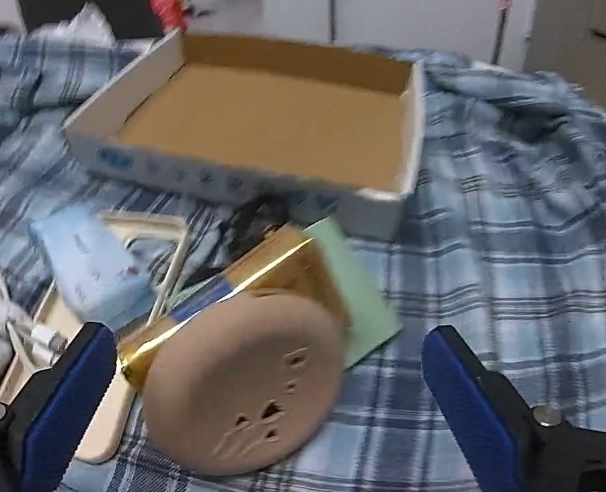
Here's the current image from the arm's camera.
Quick one: depth of pixel (x=480, y=420)? Answer: 0.078m
Give the 3D distance separating pixel (x=352, y=320) and pixel (x=480, y=420). Answer: 0.122m
What depth does the camera see pixel (x=388, y=236) at? Answer: 0.245m
So how much further back is pixel (x=185, y=3) than pixel (x=256, y=159), then? Answer: 2.223m
How far does the camera sit from pixel (x=533, y=15)? Answer: 1.074m
Is pixel (x=352, y=320) nearer to the point the photo was taken from than pixel (x=549, y=235)? Answer: yes
What's the distance between pixel (x=256, y=159) and pixel (x=185, y=3)? Answer: 2.893m
